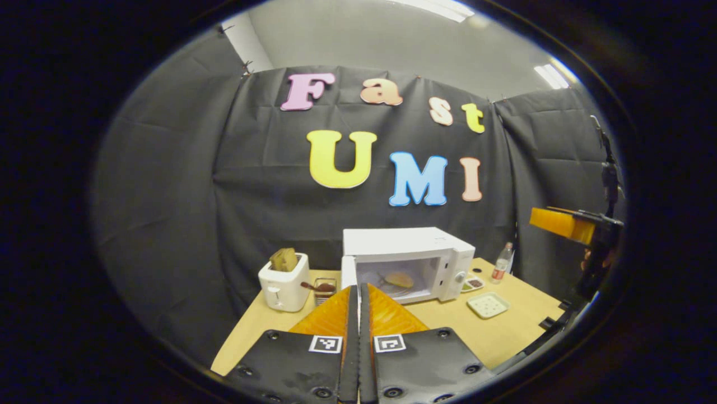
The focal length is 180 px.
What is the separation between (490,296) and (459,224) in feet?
1.93

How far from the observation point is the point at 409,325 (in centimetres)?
7.6

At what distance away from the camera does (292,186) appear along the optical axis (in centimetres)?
81.8

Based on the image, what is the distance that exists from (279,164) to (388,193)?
583 millimetres

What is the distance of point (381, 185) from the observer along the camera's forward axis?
910mm

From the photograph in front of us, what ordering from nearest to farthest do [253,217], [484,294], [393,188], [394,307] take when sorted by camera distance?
1. [394,307]
2. [484,294]
3. [253,217]
4. [393,188]

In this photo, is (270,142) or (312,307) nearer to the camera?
(312,307)

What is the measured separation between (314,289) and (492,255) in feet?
4.04

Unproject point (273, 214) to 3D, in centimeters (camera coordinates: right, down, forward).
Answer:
(-41.9, 5.2, 80.2)

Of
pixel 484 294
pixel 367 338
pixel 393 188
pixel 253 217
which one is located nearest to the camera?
pixel 367 338

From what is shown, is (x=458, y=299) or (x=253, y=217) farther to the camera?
(x=253, y=217)

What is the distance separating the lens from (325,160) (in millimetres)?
845

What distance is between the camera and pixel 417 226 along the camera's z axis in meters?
0.97

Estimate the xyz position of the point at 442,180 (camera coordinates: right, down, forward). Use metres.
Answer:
(0.491, -0.161, 0.959)

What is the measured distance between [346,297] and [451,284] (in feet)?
1.92

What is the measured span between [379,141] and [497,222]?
102.1cm

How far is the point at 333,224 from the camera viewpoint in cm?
86.5

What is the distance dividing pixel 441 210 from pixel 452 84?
1.26 metres

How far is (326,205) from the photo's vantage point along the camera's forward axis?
0.85m

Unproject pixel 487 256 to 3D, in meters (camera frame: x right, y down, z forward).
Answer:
(0.930, 0.419, 1.008)

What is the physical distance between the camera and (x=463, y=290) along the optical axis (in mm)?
588

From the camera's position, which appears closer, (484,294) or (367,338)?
(367,338)

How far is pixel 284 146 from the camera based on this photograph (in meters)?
0.81
